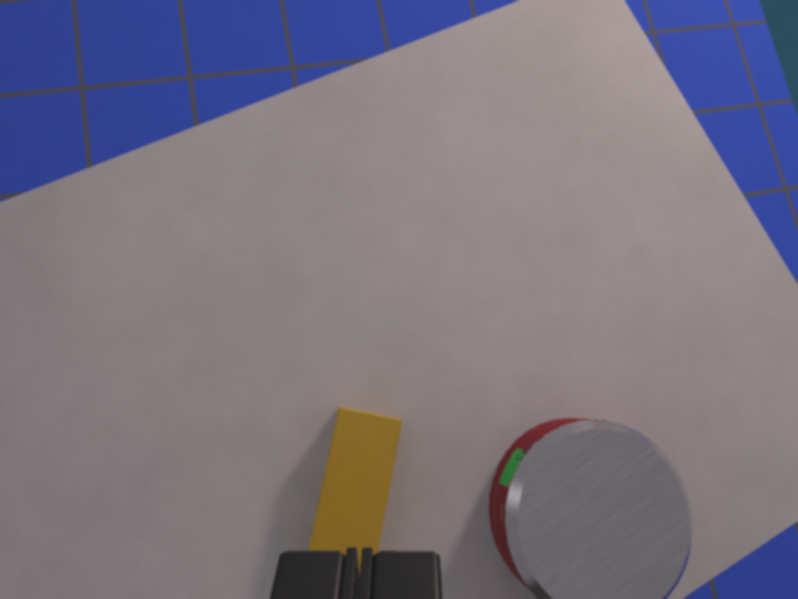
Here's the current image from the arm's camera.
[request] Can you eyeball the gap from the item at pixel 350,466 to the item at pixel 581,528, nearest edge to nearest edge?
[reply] 1.9in
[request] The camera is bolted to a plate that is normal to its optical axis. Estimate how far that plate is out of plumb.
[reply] 77 deg
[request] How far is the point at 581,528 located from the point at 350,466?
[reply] 4.0in
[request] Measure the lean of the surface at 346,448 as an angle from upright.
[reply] 90 deg
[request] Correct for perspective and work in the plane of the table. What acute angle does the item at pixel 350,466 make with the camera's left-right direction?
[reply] 79 deg
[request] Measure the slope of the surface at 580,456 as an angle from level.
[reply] 0 deg
